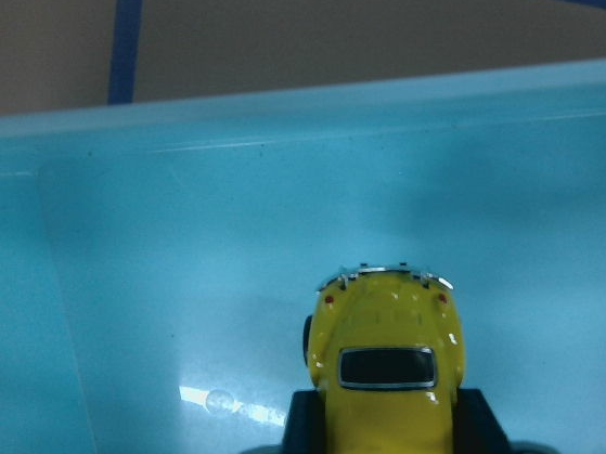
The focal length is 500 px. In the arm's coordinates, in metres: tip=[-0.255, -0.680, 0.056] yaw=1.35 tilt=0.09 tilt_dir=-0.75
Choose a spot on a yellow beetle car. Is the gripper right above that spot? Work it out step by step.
Yellow beetle car: pixel (384, 400)
Going straight down, the gripper lands at: (386, 420)
Error right in the image ≈ -0.001 m
Error up in the image ≈ 0.017 m
Image right, in the arm's axes = (cos(yaw), sin(yaw)) = (cos(1.35), sin(1.35)) = (0.219, 0.976)
Image up, in the arm's axes = (-sin(yaw), cos(yaw)) = (-0.976, 0.219)
Move = error right × image right + error up × image up = -0.001 × (0.219, 0.976) + 0.017 × (-0.976, 0.219) = (-0.017, 0.003) m
New position = tip + move = (-0.255, -0.680) + (-0.017, 0.003) = (-0.272, -0.677) m
Length of the move = √((-0.017)² + 0.003²) = 0.017 m
Lined up (within 0.02 m)? 0.017 < 0.02, so yes
